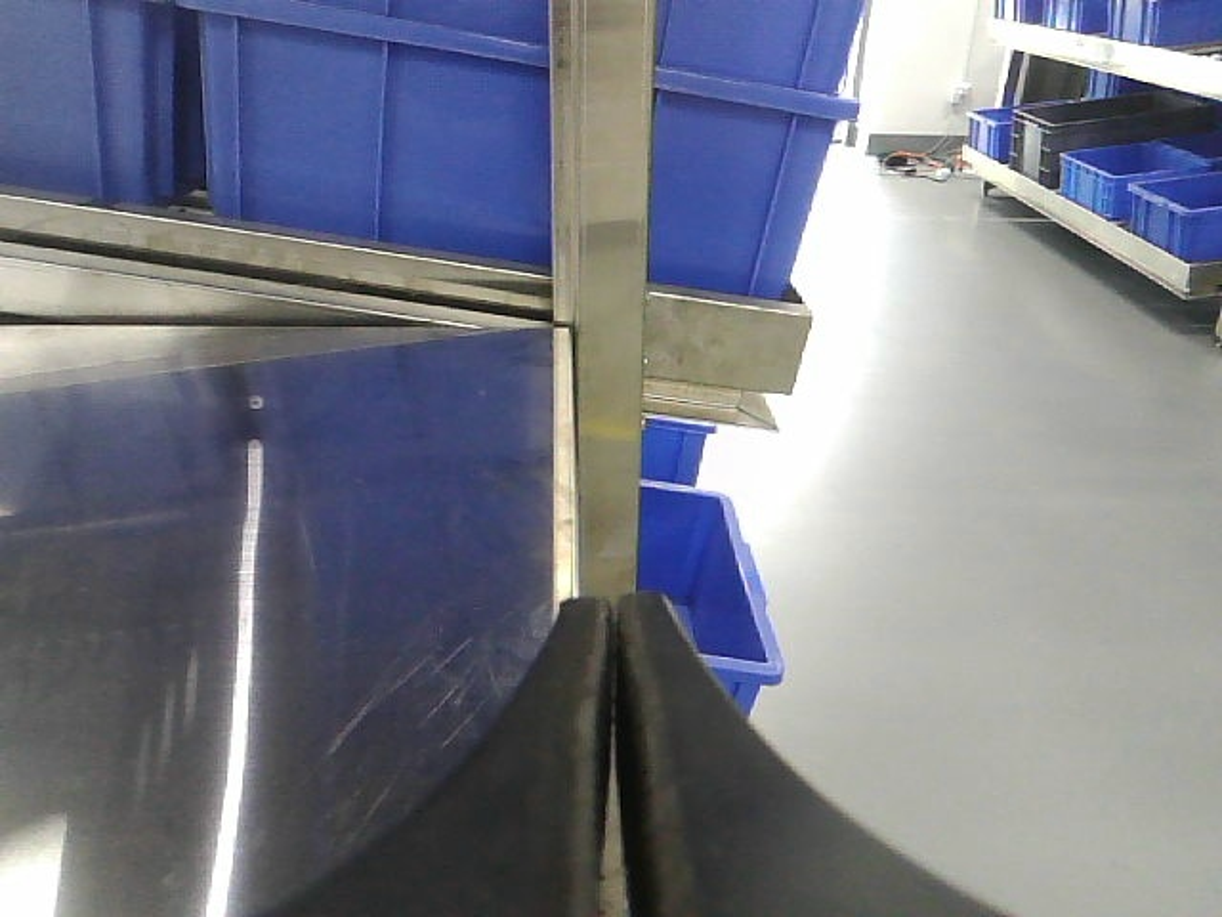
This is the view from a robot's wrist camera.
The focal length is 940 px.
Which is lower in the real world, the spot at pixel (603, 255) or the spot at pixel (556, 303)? the spot at pixel (556, 303)
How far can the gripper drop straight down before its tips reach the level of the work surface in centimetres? 14.7 cm
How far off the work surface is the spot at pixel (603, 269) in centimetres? 4.8 cm
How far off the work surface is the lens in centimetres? 22.6 cm
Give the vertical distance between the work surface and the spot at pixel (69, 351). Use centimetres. 0.0 cm
